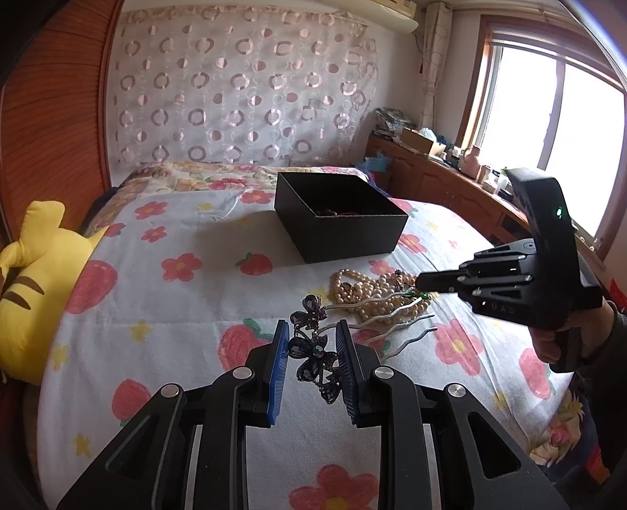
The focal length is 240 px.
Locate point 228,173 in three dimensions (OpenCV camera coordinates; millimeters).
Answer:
(-451, -499, 1168)

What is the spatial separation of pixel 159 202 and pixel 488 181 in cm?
172.2

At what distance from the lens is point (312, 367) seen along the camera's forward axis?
119 mm

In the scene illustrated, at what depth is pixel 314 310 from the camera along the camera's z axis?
12.9 cm

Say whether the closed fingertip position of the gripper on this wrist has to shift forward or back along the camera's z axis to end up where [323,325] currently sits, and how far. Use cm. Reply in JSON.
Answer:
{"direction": "forward", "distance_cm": 6.7}

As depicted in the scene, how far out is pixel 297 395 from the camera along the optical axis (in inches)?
5.77

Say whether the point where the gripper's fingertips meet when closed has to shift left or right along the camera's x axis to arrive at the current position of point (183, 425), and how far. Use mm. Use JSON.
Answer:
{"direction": "left", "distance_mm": 42}

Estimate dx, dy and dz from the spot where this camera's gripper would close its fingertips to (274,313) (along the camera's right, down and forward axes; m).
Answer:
(-0.032, 0.004, 0.068)

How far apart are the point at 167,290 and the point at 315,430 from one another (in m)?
0.171

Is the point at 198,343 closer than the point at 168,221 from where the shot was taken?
Yes

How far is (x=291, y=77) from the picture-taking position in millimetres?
1528

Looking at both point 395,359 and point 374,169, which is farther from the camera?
point 374,169

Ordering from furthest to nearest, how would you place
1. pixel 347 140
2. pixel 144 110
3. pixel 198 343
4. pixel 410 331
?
pixel 347 140
pixel 144 110
pixel 410 331
pixel 198 343

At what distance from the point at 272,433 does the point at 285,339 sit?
0.070 meters

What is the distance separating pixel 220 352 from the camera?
0.160 metres

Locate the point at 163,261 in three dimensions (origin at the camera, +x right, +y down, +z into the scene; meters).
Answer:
(-0.158, -0.006, 0.219)

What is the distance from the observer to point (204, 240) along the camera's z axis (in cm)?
25.8

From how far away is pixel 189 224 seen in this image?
27.8 cm

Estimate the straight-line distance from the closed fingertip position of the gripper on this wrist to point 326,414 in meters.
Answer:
0.064

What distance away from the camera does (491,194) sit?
1.159 meters

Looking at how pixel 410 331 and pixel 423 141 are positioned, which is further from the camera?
pixel 423 141

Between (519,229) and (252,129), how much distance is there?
81.02 inches

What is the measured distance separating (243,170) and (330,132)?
44.15 inches

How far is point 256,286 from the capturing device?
219mm

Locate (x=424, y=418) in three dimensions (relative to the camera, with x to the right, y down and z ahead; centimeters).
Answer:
(3.8, 5.1, 6.4)

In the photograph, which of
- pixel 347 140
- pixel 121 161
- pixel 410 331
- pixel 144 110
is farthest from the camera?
pixel 347 140

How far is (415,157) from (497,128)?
33.54 inches
